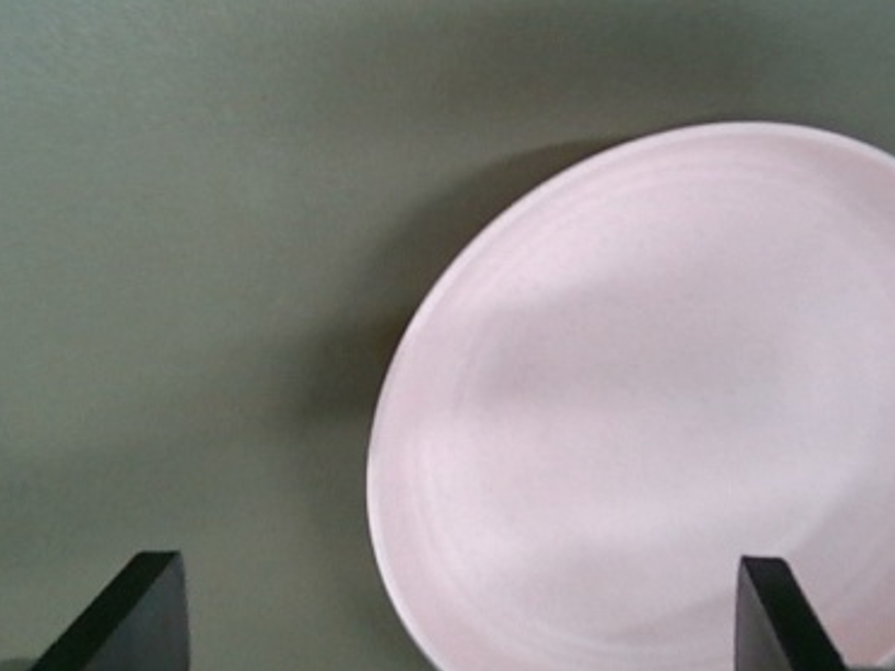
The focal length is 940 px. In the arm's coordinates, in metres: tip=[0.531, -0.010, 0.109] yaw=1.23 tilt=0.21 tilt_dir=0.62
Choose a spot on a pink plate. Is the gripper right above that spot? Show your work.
Pink plate: at (700, 433)
Going straight down, the gripper lands at: (418, 400)
Gap right in the picture ≈ 0.091 m
Gap up in the picture ≈ -0.023 m
Picture right, in the arm's axes = (cos(yaw), sin(yaw)) = (cos(1.23), sin(1.23)) = (0.334, 0.942)
Picture up, in the arm's axes = (-sin(yaw), cos(yaw)) = (-0.942, 0.334)
Move = gap right * picture right + gap up * picture up = 0.091 * (0.334, 0.942) + (-0.023) * (-0.942, 0.334) = (0.052, 0.078) m
Target = tip + move = (0.531, -0.010) + (0.052, 0.078) = (0.583, 0.068) m
Length of the move = sqrt(0.052^2 + 0.078^2) = 0.094 m
Lined up (within 0.02 m)? 0.094 >= 0.02, so no
